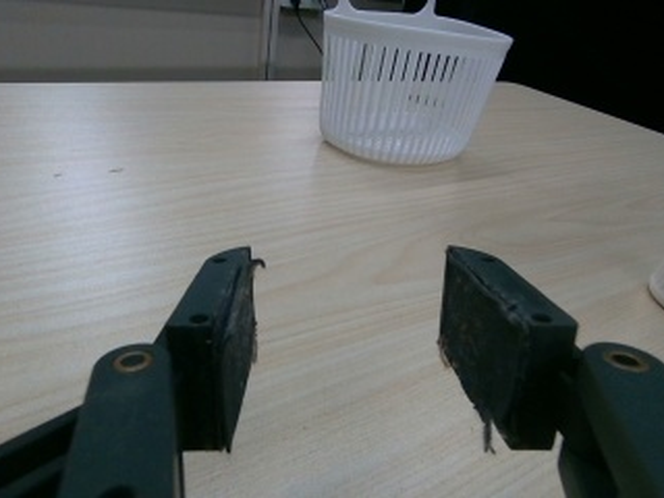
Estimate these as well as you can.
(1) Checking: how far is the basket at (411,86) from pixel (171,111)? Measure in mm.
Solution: 204 millimeters
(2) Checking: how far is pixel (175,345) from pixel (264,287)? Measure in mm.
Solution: 133 millimeters
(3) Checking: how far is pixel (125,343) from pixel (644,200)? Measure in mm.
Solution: 388 millimeters
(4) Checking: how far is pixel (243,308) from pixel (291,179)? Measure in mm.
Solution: 217 millimeters
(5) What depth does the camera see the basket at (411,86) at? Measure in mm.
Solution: 306 millimeters
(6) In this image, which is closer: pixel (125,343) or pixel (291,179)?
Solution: pixel (125,343)
